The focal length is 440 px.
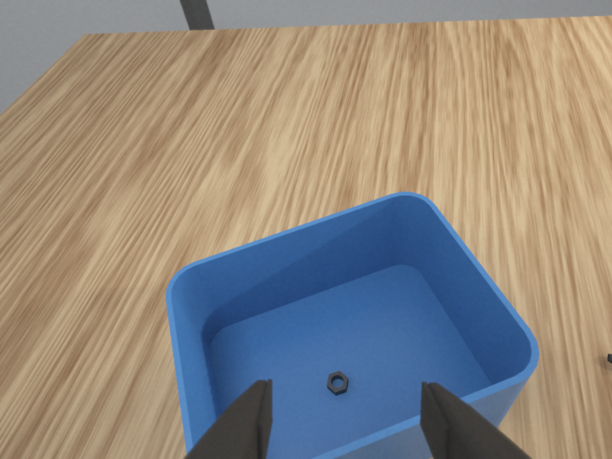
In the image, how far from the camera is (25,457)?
11.65 inches

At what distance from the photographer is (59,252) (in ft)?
1.363

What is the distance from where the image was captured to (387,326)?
31.8 centimetres

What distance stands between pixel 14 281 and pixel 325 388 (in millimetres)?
301

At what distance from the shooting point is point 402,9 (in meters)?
2.621

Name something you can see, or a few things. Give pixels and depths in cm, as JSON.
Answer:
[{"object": "nut", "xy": [335, 376], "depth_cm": 29.5}, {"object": "bin", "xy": [351, 318], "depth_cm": 32.6}]

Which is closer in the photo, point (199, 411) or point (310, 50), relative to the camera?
point (199, 411)

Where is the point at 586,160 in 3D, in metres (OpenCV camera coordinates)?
(0.254, -0.063, 0.399)

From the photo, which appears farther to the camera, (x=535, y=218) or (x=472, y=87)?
(x=472, y=87)

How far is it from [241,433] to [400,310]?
23.2 centimetres

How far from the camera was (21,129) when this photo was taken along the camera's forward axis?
0.566 m

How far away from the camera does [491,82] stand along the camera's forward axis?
1.617 feet

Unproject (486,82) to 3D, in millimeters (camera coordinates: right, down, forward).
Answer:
(203, -166, 495)

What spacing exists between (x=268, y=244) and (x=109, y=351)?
0.532 feet

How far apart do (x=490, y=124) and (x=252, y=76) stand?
0.300 m

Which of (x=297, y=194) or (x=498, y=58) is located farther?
(x=498, y=58)

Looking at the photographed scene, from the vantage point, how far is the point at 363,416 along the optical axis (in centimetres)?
28.0

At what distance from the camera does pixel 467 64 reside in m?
0.523
